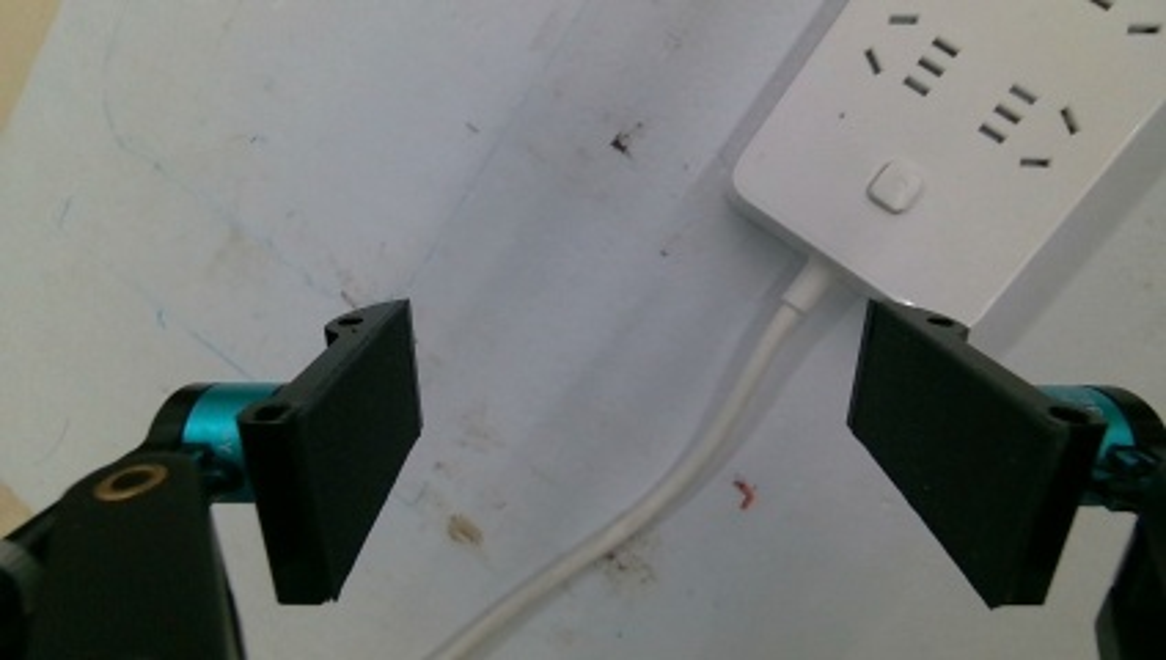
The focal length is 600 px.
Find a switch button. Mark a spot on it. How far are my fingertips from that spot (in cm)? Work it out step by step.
Where the fingertips would meet: pixel (636, 340), depth ≈ 11.2 cm
Switch button: pixel (897, 182), depth ≈ 17.4 cm
Forward = object depth − fingertip depth = 17.4 − 11.2 = 6.2 cm
Right of the fingertips ≈ 8.2 cm
Down from the fingertips ≈ -4.5 cm
Total distance = √(forward² + right² + down²) = √(6.2² + 8.2² + (-4.5)²) = 11.2 cm
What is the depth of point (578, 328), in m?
0.227
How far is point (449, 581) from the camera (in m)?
0.246
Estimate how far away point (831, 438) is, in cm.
21.2
